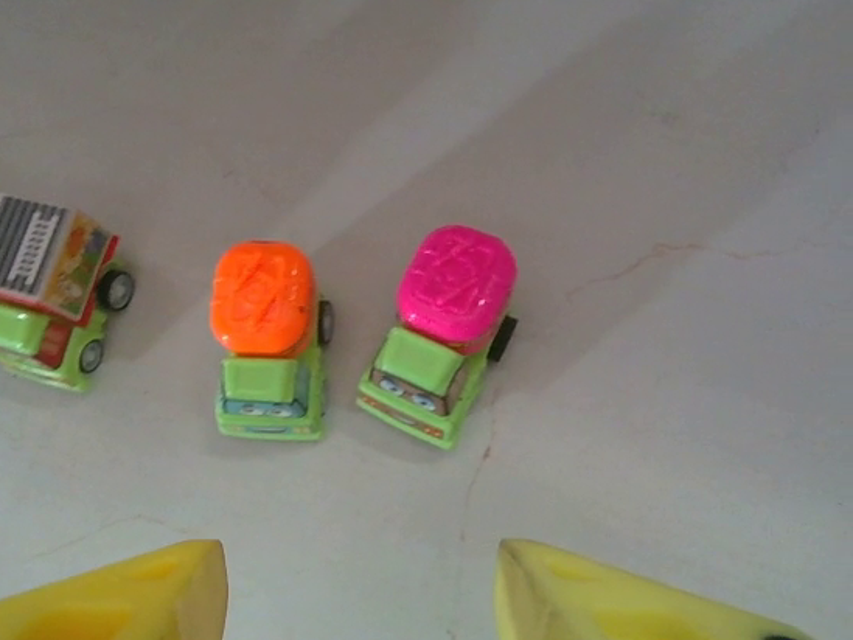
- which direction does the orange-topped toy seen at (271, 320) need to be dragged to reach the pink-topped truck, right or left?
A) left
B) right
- B
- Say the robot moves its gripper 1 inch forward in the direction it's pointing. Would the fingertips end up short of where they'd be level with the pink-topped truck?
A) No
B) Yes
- B
